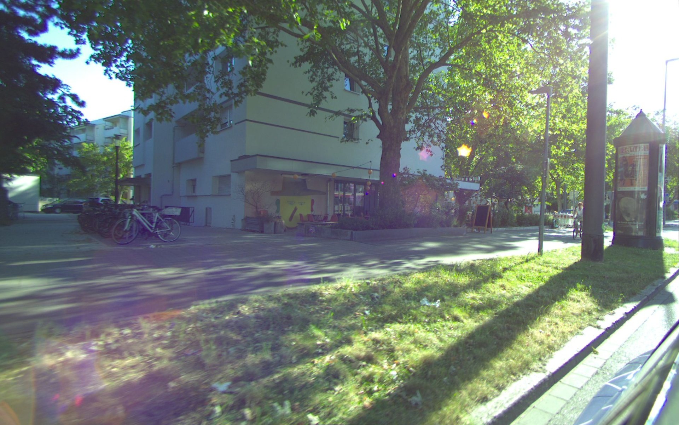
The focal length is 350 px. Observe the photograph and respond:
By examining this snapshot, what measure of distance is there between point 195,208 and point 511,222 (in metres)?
19.5

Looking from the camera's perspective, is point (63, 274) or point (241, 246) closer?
point (63, 274)

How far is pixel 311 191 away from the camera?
18645mm

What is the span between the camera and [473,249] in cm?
1007

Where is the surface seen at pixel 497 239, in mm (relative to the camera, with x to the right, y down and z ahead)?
(6150, 1114, 13263)

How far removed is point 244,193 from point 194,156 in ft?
20.2

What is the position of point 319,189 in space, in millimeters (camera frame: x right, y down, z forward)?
(-854, -973, 18982)

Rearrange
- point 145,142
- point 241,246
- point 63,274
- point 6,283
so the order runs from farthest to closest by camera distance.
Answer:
point 145,142, point 241,246, point 63,274, point 6,283

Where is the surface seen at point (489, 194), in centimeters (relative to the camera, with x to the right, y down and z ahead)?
(929, -78, 2111)

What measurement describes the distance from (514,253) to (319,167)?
9673 millimetres

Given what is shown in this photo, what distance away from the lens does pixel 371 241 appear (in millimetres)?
10651

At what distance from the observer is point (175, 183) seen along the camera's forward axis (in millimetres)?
23724

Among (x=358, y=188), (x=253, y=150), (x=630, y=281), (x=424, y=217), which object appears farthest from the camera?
(x=358, y=188)

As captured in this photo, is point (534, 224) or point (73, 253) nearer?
point (73, 253)

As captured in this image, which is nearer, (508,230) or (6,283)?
(6,283)

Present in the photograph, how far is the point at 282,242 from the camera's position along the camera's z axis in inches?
383

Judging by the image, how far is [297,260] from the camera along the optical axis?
7040 millimetres

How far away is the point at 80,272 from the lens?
5.26 metres

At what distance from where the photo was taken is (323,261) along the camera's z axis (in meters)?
7.12

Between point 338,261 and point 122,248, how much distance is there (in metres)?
4.85

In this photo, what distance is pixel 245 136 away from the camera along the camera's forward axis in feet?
53.1

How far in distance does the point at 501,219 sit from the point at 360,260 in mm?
15502

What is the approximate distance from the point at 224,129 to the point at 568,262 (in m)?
15.7
